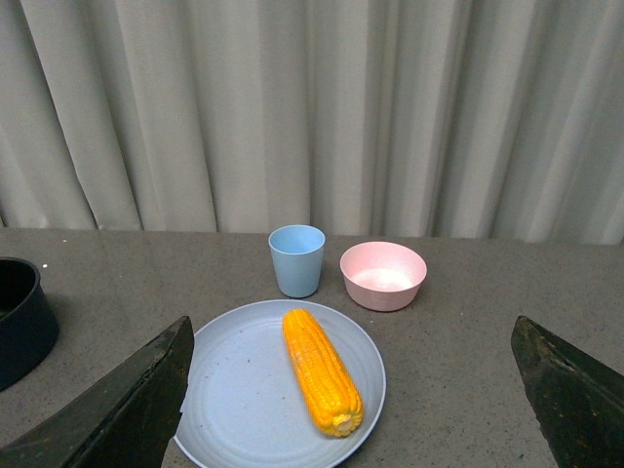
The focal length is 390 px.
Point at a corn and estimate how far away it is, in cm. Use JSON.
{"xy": [330, 392], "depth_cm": 35.8}
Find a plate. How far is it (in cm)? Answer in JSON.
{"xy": [246, 418], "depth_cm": 38.5}
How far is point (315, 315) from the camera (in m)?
0.484
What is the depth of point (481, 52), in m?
0.569
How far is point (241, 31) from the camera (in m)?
0.526
